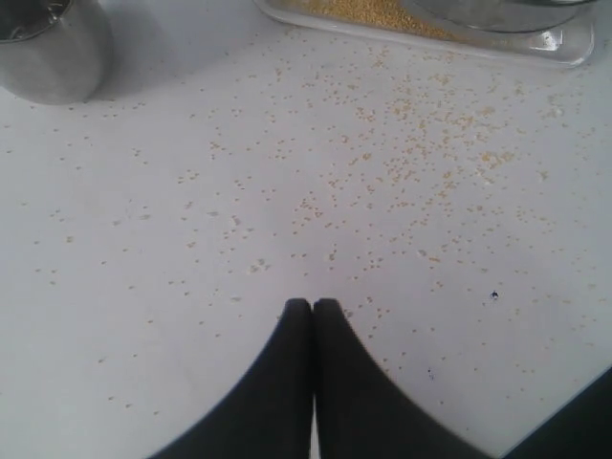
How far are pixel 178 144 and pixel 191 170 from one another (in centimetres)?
2.0

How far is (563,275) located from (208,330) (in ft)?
0.745

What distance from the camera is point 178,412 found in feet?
0.849

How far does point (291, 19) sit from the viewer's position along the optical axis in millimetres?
335

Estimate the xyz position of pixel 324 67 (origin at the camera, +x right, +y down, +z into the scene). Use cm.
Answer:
(1.4, -10.0, 33.5)

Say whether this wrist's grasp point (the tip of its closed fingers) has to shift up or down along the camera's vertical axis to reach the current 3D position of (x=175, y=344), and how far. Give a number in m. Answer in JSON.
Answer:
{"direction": "down", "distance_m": 0.046}

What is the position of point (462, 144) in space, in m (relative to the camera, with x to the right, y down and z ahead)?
(0.110, -0.045, 0.330)

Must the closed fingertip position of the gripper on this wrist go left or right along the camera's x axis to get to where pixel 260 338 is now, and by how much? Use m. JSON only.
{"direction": "left", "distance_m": 0.027}

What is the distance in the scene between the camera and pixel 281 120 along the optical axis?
1.050 ft

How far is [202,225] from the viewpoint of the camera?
29.3 centimetres

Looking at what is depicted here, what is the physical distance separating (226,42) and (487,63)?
0.631 ft

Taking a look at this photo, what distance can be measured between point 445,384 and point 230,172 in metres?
0.183

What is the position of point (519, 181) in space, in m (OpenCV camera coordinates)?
(0.148, -0.019, 0.327)

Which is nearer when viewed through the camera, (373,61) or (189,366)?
(189,366)

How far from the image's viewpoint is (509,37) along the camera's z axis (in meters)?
0.358

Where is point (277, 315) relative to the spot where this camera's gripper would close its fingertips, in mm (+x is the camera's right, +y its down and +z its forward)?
(-18, 32, 162)

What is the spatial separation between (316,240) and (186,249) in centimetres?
8.0

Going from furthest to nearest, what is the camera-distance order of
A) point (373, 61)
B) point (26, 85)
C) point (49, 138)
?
1. point (373, 61)
2. point (49, 138)
3. point (26, 85)

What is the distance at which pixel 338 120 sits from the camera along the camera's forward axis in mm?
325

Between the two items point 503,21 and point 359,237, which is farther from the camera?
point 503,21

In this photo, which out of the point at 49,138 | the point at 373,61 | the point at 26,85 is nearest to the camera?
the point at 26,85

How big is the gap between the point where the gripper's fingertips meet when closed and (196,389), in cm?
17.1

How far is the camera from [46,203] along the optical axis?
0.285 meters

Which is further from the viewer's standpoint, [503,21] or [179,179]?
[503,21]

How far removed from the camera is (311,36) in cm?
34.0

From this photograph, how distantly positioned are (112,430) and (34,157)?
0.548 ft

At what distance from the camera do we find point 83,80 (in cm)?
28.0
